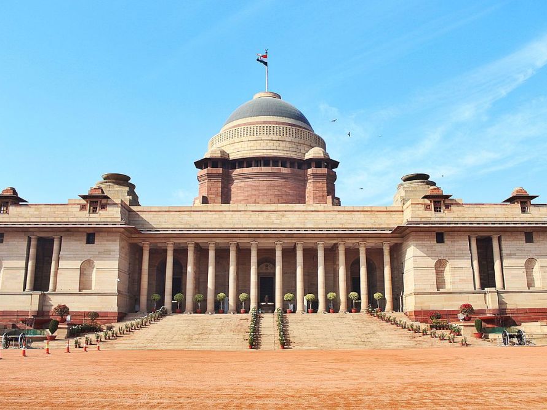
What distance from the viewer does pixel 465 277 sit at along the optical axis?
143 feet

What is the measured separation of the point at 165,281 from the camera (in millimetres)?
47040

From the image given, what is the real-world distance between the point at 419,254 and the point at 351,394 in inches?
1267

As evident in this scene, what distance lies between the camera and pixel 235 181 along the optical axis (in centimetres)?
6125

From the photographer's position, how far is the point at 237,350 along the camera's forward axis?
107 feet

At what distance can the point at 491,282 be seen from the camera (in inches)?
1907

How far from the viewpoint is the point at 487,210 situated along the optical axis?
149 feet

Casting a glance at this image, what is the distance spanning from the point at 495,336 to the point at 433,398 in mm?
23767

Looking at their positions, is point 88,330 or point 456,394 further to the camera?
point 88,330

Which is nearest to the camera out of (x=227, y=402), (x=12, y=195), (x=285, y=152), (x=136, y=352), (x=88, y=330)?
(x=227, y=402)

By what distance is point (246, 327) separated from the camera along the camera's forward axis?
1494 inches

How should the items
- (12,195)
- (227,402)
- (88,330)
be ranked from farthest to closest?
(12,195)
(88,330)
(227,402)

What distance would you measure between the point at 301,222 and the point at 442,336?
659 inches

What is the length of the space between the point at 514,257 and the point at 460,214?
550 cm

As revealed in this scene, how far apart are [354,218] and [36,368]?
32.4 m

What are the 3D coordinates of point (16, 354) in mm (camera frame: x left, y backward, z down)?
(12791, -26909, 7436)

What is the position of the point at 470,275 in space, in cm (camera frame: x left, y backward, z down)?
(-1599, -4366, 575)

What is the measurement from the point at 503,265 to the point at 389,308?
993 centimetres

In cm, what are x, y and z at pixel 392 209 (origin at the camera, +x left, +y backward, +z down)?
(-1059, -4802, 44)

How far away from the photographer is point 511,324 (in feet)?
136

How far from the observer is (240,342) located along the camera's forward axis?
3452 centimetres

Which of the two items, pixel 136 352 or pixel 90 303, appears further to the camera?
pixel 90 303

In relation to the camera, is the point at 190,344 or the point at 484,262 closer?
the point at 190,344
